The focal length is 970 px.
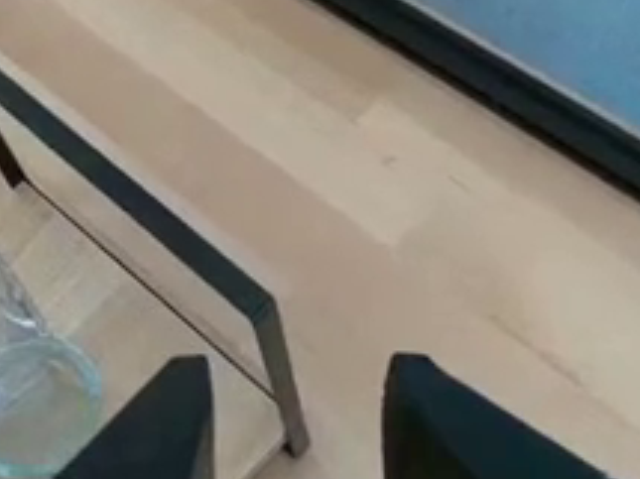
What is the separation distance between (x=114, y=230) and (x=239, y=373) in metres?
0.112

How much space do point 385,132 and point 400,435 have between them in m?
0.458

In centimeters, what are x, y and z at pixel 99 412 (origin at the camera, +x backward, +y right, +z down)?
(-29.8, -7.0, 5.5)

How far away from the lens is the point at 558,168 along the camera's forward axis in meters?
0.531

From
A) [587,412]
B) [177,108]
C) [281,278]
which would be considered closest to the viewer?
[587,412]

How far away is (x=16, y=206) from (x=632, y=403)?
1.048ft

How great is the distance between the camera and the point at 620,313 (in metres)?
0.490

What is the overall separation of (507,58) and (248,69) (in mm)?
147

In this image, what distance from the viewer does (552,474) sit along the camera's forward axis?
0.258ft

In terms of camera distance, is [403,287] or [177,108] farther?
[177,108]

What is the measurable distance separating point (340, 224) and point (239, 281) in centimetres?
21.3

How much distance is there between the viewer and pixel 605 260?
504 mm

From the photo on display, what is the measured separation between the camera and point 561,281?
501 mm

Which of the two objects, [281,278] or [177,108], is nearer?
[281,278]

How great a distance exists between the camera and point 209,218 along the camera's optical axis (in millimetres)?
531

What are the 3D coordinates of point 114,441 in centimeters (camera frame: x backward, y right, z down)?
(-8.2, -1.8, 1.8)

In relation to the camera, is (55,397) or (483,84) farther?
(483,84)

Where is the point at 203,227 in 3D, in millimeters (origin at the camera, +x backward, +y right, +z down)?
(-529, -66, -7)

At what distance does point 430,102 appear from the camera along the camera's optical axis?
55.6 centimetres

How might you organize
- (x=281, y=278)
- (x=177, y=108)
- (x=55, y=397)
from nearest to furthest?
(x=55, y=397) → (x=281, y=278) → (x=177, y=108)

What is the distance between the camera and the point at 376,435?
1.545 ft

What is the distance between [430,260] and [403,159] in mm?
63

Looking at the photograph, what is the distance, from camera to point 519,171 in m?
0.531
